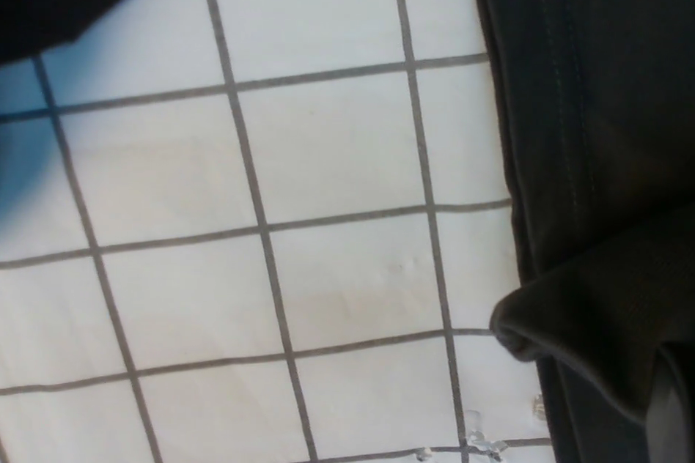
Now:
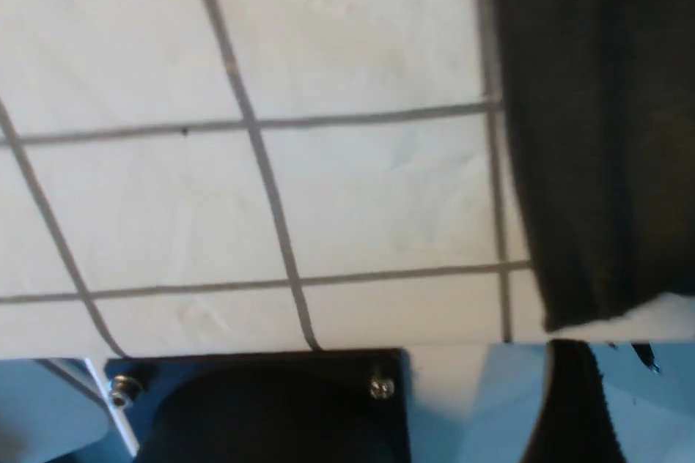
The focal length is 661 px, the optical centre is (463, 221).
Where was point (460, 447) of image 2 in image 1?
out of view
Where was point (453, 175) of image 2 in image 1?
out of view
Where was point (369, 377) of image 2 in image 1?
out of view
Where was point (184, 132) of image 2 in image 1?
out of view
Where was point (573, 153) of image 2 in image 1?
out of view
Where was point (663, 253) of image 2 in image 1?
out of view
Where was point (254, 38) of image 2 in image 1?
out of view
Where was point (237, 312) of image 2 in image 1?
out of view
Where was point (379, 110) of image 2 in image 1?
out of view
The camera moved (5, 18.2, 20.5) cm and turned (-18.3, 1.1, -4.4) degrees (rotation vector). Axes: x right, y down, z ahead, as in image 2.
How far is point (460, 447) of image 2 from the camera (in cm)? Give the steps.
Same point in image 1: out of view, so can't triangulate
Depth by eye: about 20.7 cm
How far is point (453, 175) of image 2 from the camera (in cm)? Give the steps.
Same point in image 1: out of view, so can't triangulate
Depth by eye: about 14.4 cm
